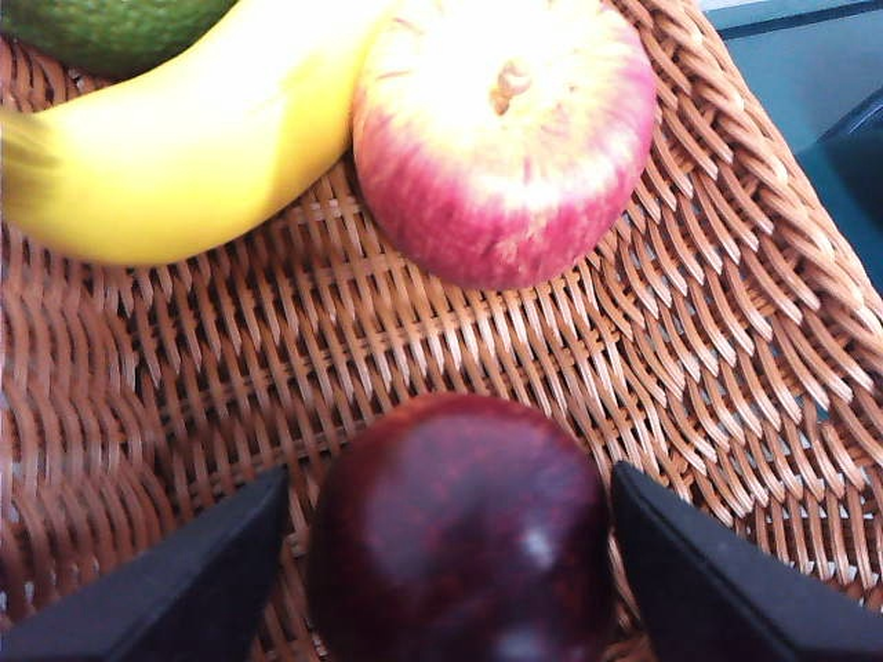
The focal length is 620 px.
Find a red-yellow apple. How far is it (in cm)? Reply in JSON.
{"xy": [504, 131], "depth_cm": 12.7}
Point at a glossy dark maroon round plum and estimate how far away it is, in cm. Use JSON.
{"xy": [462, 530], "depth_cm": 10.1}
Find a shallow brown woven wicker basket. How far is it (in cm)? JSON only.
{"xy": [455, 359], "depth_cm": 17.6}
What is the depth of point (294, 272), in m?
0.176
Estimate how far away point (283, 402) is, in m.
0.164
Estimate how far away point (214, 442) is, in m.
0.158
